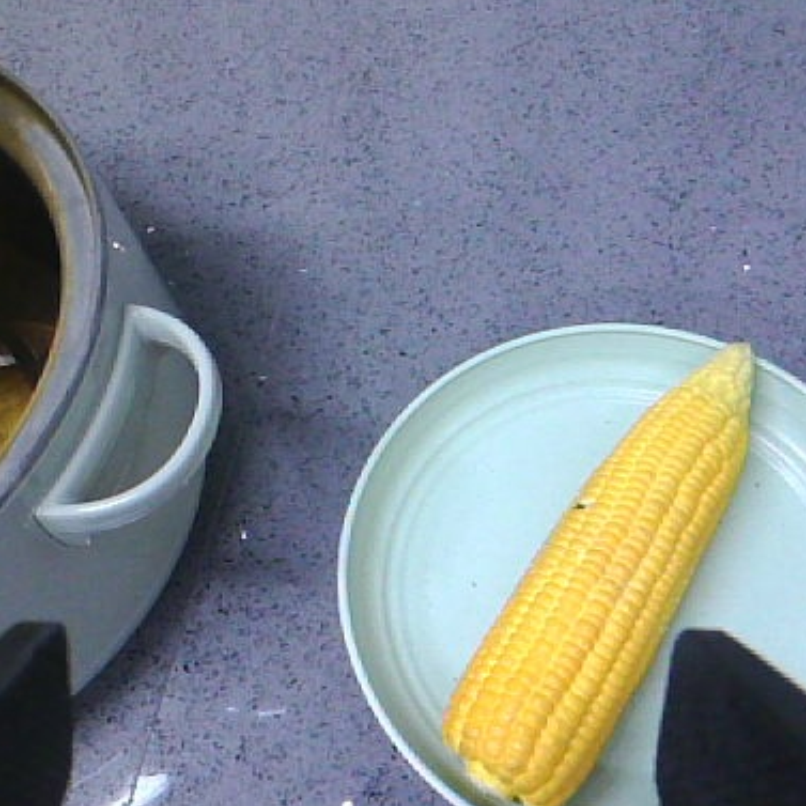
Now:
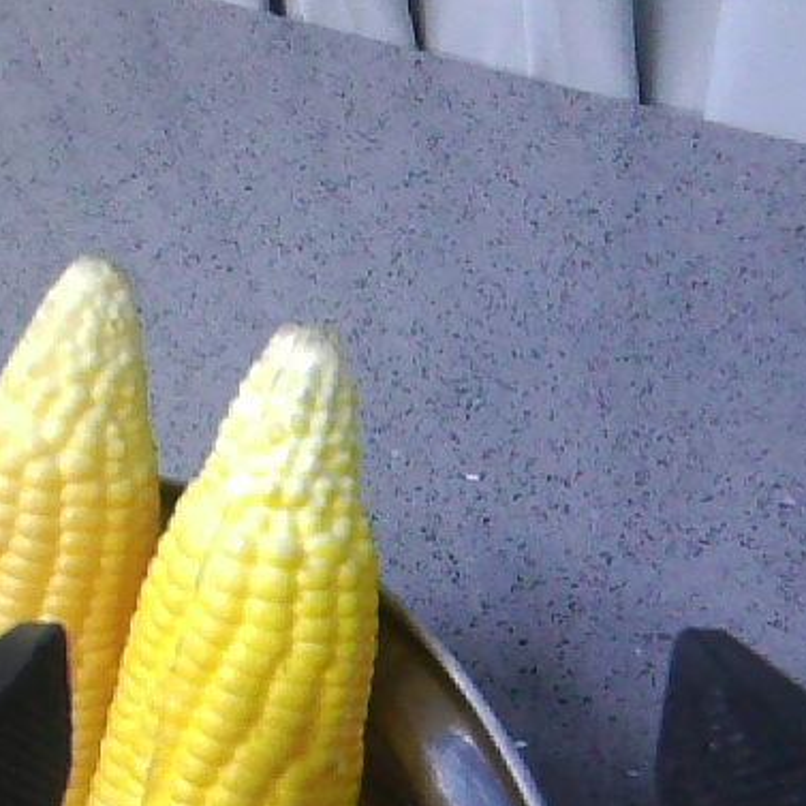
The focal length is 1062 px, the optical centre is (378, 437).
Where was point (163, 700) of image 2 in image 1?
out of view
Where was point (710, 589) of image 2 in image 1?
[193, 122]
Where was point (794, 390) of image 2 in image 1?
[224, 2]
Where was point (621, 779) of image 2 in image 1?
[159, 231]
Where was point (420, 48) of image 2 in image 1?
out of view
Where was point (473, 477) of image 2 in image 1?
hidden
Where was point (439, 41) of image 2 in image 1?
out of view
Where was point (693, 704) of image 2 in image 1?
on the gripper
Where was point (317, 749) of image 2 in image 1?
out of view
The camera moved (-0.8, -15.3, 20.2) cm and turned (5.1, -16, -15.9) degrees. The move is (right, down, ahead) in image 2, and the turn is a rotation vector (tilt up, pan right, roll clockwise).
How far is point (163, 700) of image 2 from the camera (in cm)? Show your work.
Same point in image 1: out of view, so can't triangulate
Depth by eye: about 17.3 cm
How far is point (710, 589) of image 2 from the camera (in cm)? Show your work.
Same point in image 1: (193, 122)
Lens distortion: small
Corrected for the turn = (193, 122) rotated by (-5.1, 16, 15.9) degrees = (568, 225)
Parallax in y = 225 - 589 = -364 px
Pixels from centre = 225 - 437 = -212 px
Depth = (focal length * move down - pixels from centre * move ahead) / parallax = (1062 * (-15.3) - (-212) * 20.2) / (-364) = (-16248.6 - (-4282.4)) / (-364) = -11966.2 / (-364) = 32.9 cm
